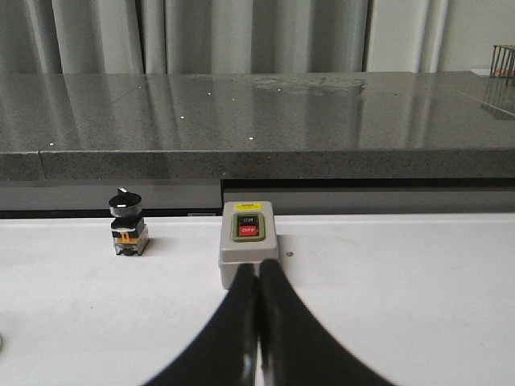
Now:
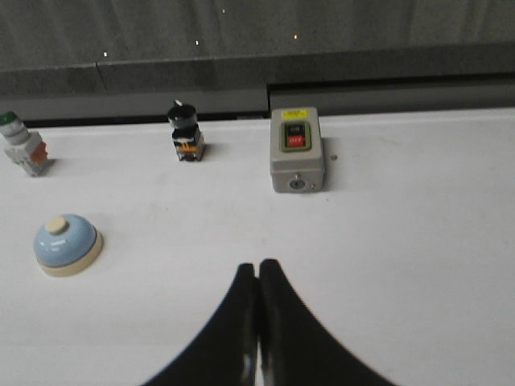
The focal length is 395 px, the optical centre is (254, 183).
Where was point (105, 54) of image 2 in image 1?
[52, 144]
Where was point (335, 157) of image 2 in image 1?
[290, 253]
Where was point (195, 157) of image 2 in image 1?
[135, 251]
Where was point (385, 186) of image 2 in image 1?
[345, 285]
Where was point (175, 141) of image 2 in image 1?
[114, 230]
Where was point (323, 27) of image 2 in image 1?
[278, 133]
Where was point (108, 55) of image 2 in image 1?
[54, 145]
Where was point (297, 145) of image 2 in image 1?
[249, 235]
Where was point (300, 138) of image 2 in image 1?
[253, 228]
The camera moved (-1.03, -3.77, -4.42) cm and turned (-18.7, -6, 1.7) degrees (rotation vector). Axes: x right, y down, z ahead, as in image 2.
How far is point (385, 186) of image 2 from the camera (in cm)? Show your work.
Same point in image 1: (345, 285)
Lens distortion: small
Corrected for the turn = (345, 285) rotated by (18.7, 6, -1.7) degrees = (388, 151)
Parallax in y = 151 − 186 = -35 px
Pixels from centre = 151 − 183 = -32 px
Depth = (focal length × move down − pixels from centre × move ahead) / parallax = (395 × (-3.77) − (-32) × (-4.42)) / (-35) = (-1489.15 − 141.44) / (-35) = -1630.59 / (-35) = 46.6 cm
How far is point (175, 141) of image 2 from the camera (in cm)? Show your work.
Same point in image 1: (114, 230)
Lens distortion: small
Corrected for the turn = (114, 230) rotated by (18.7, 6, -1.7) degrees = (157, 104)
Parallax in y = 104 − 141 = -37 px
Pixels from centre = 104 − 183 = -79 px
Depth = (focal length × move down − pixels from centre × move ahead) / parallax = (395 × (-3.77) − (-79) × (-4.42)) / (-37) = (-1489.15 − 349.18) / (-37) = -1838.33 / (-37) = 49.7 cm
